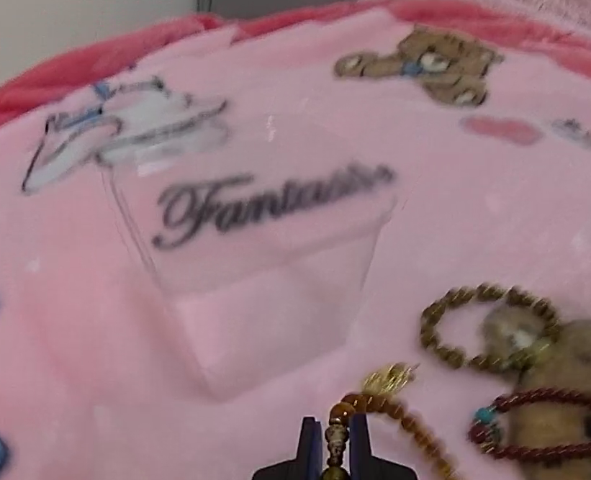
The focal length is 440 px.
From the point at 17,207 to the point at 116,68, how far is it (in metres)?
0.380

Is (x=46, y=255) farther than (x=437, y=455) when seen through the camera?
Yes

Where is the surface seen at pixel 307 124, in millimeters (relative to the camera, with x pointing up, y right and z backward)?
(99, 9, -372)

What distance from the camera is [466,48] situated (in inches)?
21.20

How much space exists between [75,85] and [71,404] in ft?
1.706

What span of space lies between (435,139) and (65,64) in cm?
51.5

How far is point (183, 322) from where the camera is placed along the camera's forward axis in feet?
0.690

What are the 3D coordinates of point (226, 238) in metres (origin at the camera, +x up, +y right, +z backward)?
(0.001, -0.041, -0.262)

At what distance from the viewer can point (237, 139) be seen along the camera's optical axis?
34.4cm

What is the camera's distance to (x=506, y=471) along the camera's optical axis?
0.141m

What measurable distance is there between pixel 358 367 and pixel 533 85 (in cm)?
47.0

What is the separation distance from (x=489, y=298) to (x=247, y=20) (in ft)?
3.218

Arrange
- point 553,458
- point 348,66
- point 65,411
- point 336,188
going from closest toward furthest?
point 553,458 < point 65,411 < point 336,188 < point 348,66

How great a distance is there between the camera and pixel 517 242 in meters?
0.250

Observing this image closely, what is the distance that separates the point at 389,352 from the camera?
19.6 centimetres

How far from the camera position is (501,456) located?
0.146m

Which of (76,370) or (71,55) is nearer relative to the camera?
(76,370)

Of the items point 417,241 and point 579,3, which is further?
point 579,3

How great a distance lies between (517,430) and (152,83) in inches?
19.20

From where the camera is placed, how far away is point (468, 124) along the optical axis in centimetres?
38.2

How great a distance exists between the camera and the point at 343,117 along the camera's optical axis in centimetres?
38.8

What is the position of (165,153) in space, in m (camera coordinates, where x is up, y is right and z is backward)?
(0.068, -0.099, -0.323)

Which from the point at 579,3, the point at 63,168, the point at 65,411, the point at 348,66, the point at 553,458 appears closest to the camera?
the point at 553,458
